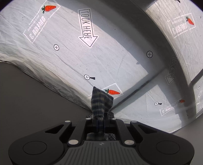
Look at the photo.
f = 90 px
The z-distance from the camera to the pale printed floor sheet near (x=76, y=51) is 33.3 centimeters.
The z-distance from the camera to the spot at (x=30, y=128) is 24.9 centimeters.
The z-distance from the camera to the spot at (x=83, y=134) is 7.3 centimeters.
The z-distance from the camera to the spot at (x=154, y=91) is 42.0 centimeters.
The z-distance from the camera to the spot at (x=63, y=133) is 7.1 centimeters.
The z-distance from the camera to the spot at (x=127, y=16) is 23.1 centimeters.
